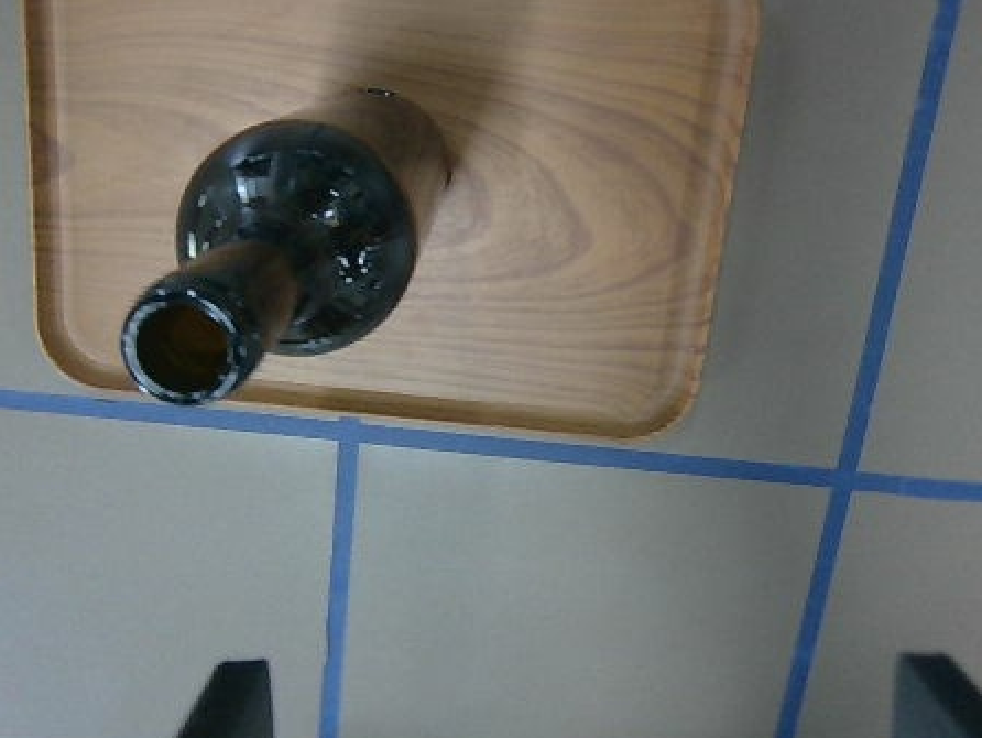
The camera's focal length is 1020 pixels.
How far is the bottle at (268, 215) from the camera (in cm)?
29.6
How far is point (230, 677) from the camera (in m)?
0.14
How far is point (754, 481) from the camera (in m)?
0.50
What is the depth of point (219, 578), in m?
0.52
